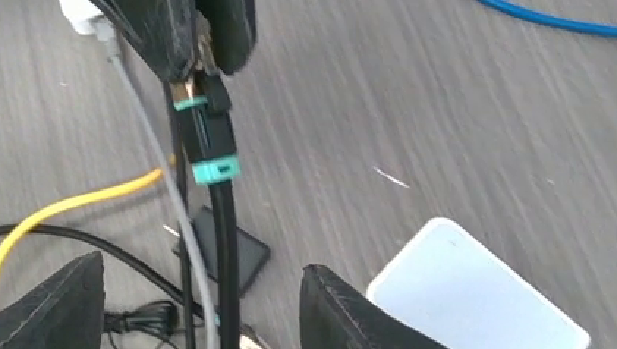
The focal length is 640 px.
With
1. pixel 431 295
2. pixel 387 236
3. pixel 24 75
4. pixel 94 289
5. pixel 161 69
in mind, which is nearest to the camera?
pixel 94 289

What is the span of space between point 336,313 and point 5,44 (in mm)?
424

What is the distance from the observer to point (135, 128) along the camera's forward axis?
42.4 cm

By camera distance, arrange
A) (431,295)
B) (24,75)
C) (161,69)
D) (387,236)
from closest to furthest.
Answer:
(161,69), (431,295), (387,236), (24,75)

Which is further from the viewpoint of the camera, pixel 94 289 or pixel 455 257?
pixel 455 257

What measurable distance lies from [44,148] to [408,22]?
26.4 centimetres

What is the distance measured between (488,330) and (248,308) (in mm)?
137

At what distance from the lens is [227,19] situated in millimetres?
161

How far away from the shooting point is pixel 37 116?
42.6cm

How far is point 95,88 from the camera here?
1.422 feet

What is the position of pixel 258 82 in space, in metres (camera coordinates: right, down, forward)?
(-0.036, -0.062, 0.436)

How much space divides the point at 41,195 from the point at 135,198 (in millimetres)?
66

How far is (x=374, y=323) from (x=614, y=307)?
338 mm

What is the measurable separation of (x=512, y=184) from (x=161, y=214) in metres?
0.22

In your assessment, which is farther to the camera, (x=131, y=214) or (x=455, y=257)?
(x=131, y=214)

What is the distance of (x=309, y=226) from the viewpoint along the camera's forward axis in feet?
1.33

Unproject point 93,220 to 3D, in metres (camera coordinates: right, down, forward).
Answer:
(-0.143, 0.030, 0.404)

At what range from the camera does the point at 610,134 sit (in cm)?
42.6

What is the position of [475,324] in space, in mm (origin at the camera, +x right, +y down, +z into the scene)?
(90, 84, 366)

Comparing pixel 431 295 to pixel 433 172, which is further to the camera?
pixel 433 172

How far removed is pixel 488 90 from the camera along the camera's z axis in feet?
1.43

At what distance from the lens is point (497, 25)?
1.473 ft

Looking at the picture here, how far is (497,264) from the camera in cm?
37.7
